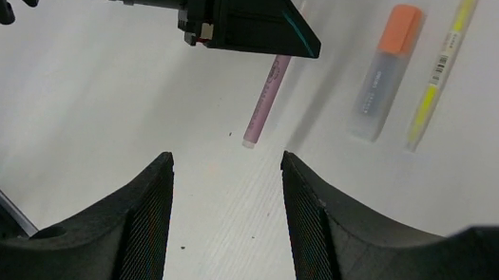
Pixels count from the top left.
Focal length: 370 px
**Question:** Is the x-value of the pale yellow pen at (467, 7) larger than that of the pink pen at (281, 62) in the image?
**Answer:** Yes.

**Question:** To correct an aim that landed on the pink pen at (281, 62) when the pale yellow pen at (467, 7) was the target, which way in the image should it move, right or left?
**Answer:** Right.

